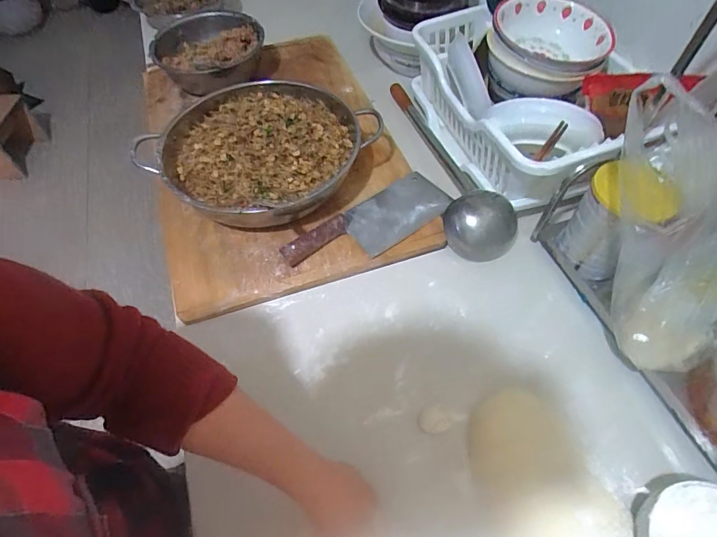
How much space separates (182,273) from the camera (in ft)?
2.183

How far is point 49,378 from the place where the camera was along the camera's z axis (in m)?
0.262

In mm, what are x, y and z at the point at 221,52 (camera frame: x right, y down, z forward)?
(-301, -475, 900)

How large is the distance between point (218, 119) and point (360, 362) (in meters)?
0.504

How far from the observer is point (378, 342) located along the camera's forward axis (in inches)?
22.21

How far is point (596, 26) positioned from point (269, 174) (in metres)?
0.573

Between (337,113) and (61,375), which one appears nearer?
(61,375)

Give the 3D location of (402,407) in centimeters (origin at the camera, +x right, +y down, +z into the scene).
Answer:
(5.6, 17.8, 52.2)

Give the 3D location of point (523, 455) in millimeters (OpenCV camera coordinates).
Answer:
(187, 213, 466)

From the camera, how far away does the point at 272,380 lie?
0.545 meters

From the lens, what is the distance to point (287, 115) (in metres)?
0.718

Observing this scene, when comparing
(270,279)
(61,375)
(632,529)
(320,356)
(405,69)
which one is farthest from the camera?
(405,69)

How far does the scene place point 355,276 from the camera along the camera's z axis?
0.627 m

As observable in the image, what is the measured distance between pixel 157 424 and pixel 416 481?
11.89 inches

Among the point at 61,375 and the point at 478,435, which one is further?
the point at 478,435

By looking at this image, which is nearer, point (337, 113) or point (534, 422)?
point (534, 422)

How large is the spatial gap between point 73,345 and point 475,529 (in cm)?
42.4

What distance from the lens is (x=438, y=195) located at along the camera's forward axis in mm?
704

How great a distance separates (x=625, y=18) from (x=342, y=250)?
101.2 cm

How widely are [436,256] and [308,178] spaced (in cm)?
25.7

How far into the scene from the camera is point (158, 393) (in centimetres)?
32.6

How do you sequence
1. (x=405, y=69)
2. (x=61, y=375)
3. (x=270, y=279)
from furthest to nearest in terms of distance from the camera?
(x=405, y=69) → (x=270, y=279) → (x=61, y=375)

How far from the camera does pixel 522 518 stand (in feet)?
1.417
